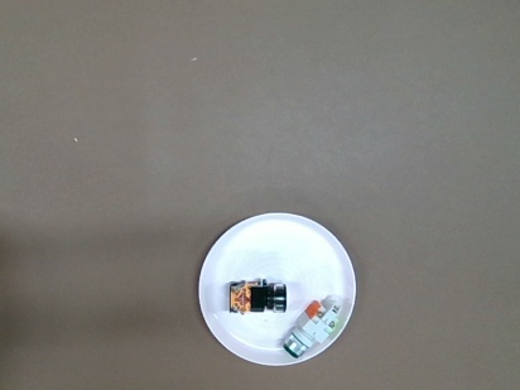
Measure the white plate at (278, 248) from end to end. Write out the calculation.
True size: about 18.5 cm
Endpoints: (200, 289), (355, 289)
Size in pixels = 355 - 200 = 155 px
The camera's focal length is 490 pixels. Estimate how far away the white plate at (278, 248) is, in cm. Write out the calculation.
Depth = focal length * true size / size in pixels = 490 * 18.5 / 155 = 58.5 cm
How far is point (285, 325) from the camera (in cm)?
59.5
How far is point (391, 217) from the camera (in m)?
0.576
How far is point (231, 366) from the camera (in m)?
0.609
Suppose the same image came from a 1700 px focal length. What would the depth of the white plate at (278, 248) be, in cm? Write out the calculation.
Depth = focal length * true size / size in pixels = 1700 * 18.5 / 155 = 202.9 cm
